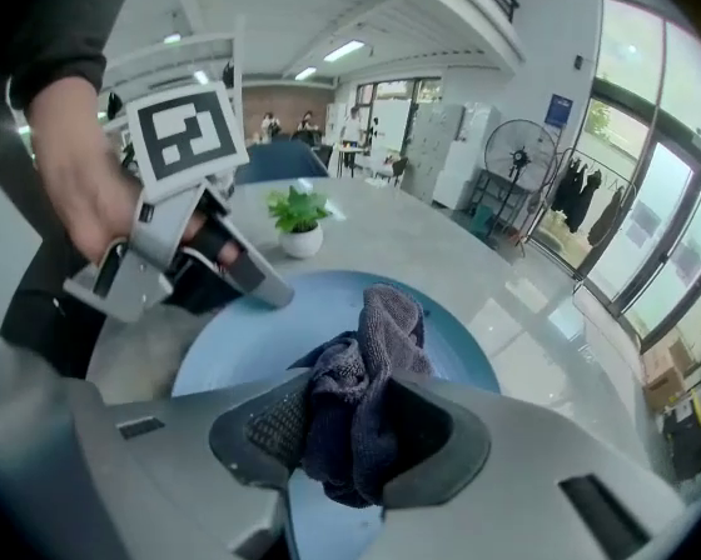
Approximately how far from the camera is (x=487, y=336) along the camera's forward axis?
0.685 feet

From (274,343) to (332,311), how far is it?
6.6cm

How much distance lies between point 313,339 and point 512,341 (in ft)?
0.859

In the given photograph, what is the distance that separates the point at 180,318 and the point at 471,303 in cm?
38.3

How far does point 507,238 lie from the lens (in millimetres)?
2195

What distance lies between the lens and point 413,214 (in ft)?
1.465

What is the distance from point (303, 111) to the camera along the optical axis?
13.378 ft

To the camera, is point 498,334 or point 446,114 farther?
point 446,114

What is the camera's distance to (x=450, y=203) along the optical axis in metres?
2.647

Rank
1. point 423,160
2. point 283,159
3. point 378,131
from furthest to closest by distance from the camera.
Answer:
1. point 378,131
2. point 423,160
3. point 283,159

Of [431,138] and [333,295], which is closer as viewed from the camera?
[333,295]

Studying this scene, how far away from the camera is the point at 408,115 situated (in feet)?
10.967

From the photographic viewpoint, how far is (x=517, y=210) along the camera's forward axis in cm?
200.3

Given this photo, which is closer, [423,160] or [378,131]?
[423,160]

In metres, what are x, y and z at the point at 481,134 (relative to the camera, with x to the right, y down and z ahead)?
(1.858, -2.074, 1.930)

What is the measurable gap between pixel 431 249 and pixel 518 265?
7.568 ft

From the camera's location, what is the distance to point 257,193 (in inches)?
18.30

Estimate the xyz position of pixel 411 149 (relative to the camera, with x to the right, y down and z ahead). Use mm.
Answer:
(1126, -2435, 2982)

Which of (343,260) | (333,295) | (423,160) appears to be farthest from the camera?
(423,160)

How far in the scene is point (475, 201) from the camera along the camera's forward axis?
8.438 ft

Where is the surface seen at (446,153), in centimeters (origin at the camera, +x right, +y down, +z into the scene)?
(151.3, -201.2, 244.0)

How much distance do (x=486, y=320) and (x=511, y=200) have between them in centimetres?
295.7

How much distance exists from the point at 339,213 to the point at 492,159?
129.24 inches
